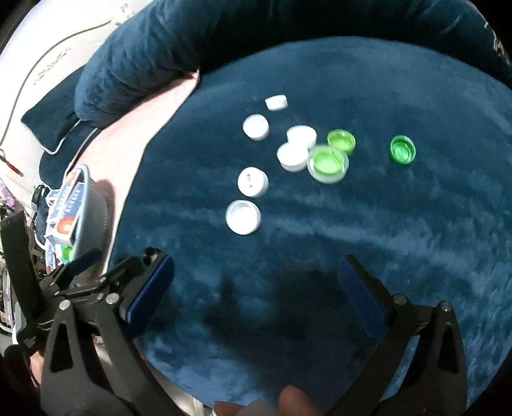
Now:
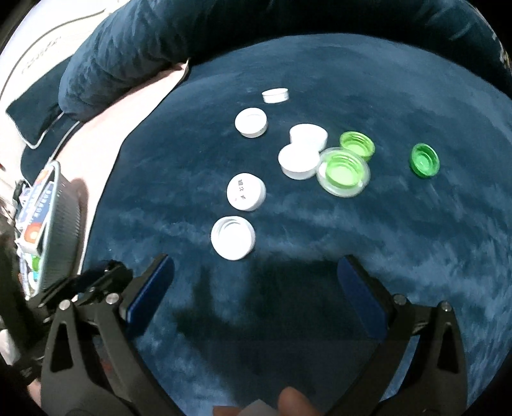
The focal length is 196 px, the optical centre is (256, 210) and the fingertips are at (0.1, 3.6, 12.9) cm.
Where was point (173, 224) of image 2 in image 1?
[195, 211]
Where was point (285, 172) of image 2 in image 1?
[283, 166]
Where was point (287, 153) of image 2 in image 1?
[283, 150]
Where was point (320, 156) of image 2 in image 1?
[310, 152]
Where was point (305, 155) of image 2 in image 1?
[297, 151]
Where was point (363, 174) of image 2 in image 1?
[343, 164]
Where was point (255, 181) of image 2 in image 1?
[260, 174]
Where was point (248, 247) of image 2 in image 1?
[255, 224]
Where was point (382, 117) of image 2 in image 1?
[368, 115]
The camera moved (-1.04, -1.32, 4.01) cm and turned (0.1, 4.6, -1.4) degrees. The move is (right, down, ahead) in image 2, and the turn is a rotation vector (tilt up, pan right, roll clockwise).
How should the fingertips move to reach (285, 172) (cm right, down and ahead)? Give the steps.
Same point in image 1: (283, 166)
Lens distortion: small
Without the rotation = (283, 166) rotated by (-0.1, -4.6, 1.4) degrees = (268, 167)
Parallax in x = 268 - 285 = -17 px
Pixels from centre = 268 - 256 = 12 px
Depth = (focal length * move right - pixels from centre * move ahead) / parallax = (196 * (-1.04) - 12 * 4.01) / (-17) = (-203.84 - 48.12) / (-17) = -251.96 / (-17) = 14.8 cm
Right of the camera = (x - centre x) * depth / focal length = (285 - 256) * 14.8 / 196 = 2.2 cm
Down from the camera = (y - centre y) * depth / focal length = (172 - 210) * 14.8 / 196 = -2.9 cm
Offset = (right, down, depth) - fingertips = (2.2, -2.9, 14.8) - (0.1, 3.6, 12.9) = (2.1, -6.5, 1.9) cm
Is that point where the fingertips would close? no
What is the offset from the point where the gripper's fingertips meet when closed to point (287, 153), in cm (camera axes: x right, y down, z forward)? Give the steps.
Same point in image 1: (283, 150)
Lens distortion: small
Without the rotation = (283, 150) rotated by (-0.1, -4.6, 1.4) degrees = (269, 151)
Parallax in x = 269 - 287 = -18 px
Pixels from centre = 269 - 256 = 13 px
Depth = (focal length * move right - pixels from centre * move ahead) / parallax = (196 * (-1.04) - 13 * 4.01) / (-18) = (-203.84 - 52.13) / (-18) = -255.97 / (-18) = 14.2 cm
Right of the camera ≈ 2.3 cm
Down from the camera ≈ -4.3 cm
Offset = (right, down, depth) - fingertips = (2.3, -4.3, 14.2) - (0.1, 3.6, 12.9) = (2.2, -7.9, 1.3) cm
Is that point where the fingertips would close? no
